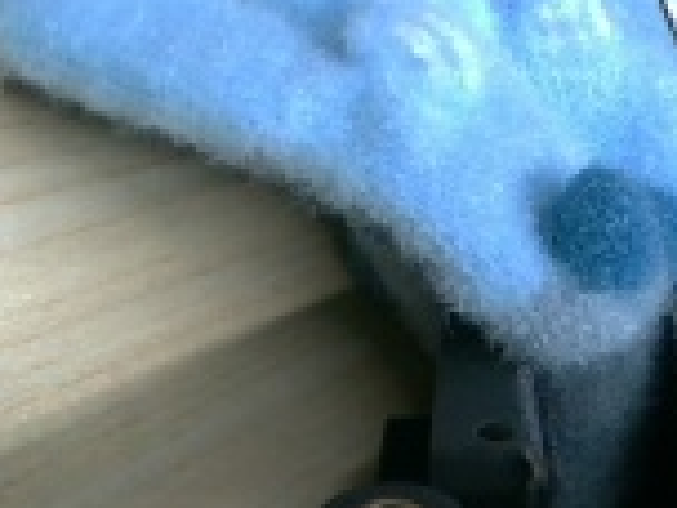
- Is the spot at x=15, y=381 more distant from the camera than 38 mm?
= yes
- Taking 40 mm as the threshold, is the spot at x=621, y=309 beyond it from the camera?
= yes
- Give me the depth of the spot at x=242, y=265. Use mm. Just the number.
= 102
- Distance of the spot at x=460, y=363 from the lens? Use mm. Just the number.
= 83
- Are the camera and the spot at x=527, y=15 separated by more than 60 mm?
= yes
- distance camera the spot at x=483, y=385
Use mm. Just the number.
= 81
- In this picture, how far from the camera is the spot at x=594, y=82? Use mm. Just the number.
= 96
